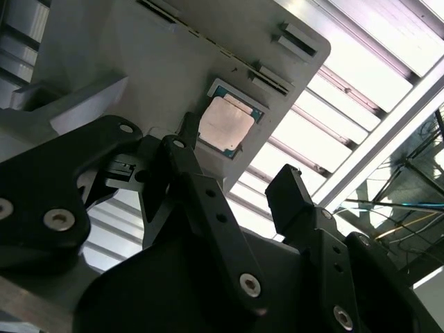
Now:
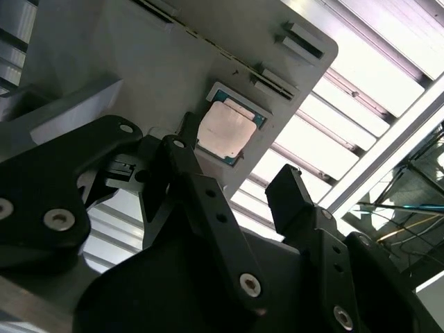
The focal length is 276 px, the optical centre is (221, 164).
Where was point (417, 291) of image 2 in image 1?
[415, 288]
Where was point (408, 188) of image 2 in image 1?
[406, 186]
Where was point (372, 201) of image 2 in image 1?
[370, 199]
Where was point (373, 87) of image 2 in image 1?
[364, 83]
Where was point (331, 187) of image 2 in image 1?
[326, 179]
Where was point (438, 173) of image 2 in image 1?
[436, 171]
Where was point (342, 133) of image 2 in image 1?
[335, 127]
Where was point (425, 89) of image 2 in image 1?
[413, 86]
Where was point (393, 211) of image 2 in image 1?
[391, 209]
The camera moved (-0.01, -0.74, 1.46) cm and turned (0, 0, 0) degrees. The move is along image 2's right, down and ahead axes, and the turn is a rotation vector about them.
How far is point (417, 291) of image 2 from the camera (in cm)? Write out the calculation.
In image 1: (415, 288)
Lens distortion: small
Without the rotation = (415, 288) rotated by (0, 0, 0) degrees = (415, 288)
Parallax in y = 288 − 291 = -3 px, too small to triangulate
Depth by eye ≈ 109.6 cm
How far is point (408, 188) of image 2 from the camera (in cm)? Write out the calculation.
In image 1: (406, 186)
Lens distortion: small
Without the rotation = (406, 186) rotated by (0, 0, 0) degrees = (406, 186)
Parallax in x = 406 − 408 = -2 px, too small to triangulate
Depth by eye ≈ 123.1 cm
